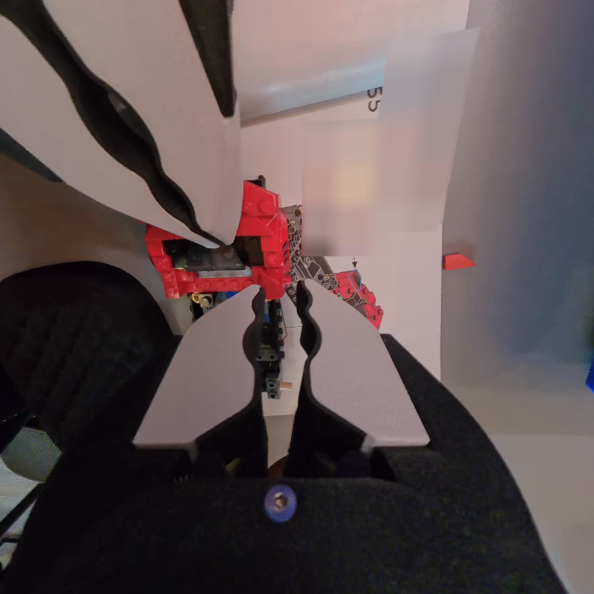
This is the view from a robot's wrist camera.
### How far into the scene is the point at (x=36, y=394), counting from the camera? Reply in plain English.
Roughly 7.6 inches from the viewpoint.

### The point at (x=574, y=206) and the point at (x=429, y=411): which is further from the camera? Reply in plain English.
The point at (x=574, y=206) is farther.

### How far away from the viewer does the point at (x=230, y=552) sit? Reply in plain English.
Looks like 1.7 inches.

